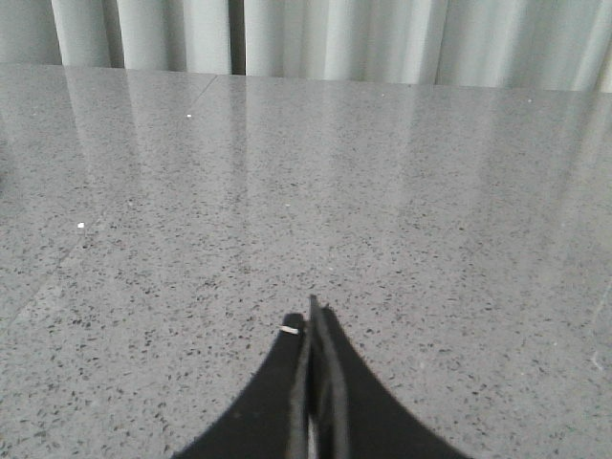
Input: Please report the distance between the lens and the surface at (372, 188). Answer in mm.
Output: around 363 millimeters
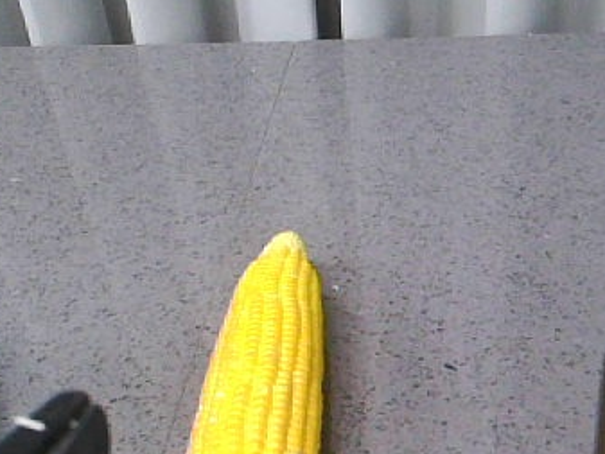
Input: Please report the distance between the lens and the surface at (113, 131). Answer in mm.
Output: around 620 millimeters
